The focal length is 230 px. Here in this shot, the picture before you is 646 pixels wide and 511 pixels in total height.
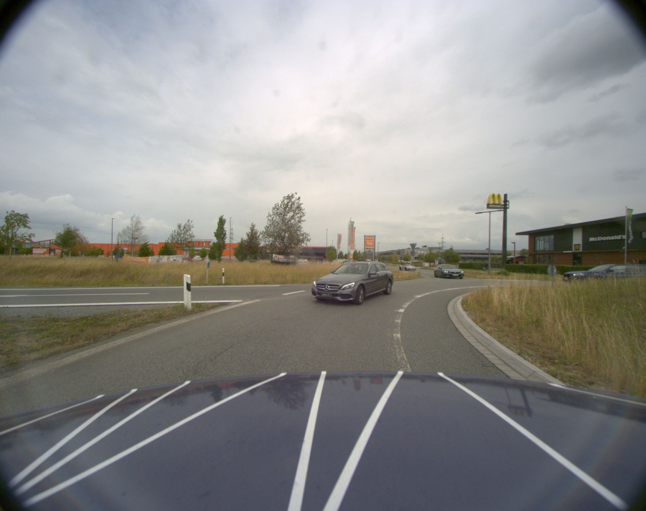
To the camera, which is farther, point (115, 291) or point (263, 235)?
point (263, 235)

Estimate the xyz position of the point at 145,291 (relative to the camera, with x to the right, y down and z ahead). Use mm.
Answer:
(-8948, 1694, 11373)

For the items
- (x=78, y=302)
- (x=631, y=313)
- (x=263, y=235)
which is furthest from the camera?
(x=263, y=235)

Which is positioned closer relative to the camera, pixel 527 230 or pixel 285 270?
pixel 285 270

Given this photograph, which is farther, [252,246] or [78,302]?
[252,246]

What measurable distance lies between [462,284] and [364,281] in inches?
448

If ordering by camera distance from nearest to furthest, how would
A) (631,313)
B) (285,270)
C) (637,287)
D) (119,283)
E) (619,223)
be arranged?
1. (631,313)
2. (637,287)
3. (119,283)
4. (285,270)
5. (619,223)

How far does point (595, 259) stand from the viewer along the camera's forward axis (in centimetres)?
4115

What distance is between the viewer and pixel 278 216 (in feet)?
104

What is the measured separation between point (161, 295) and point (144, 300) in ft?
4.75

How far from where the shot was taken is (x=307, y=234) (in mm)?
33665

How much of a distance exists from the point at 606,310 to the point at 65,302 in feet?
54.6

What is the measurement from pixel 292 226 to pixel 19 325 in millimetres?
26064

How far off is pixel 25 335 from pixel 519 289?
16564 mm

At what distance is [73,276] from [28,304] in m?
12.1

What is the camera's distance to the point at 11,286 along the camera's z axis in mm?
13371

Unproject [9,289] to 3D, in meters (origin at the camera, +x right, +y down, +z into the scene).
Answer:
(-17.19, 1.73, 12.39)

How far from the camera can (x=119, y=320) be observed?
20.1ft

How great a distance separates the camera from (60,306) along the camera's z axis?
25.1 ft

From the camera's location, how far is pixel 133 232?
120 ft

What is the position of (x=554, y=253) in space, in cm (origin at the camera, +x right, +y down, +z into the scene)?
(5021, -88, 4946)

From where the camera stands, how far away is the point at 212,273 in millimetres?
18983

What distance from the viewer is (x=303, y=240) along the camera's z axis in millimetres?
31758
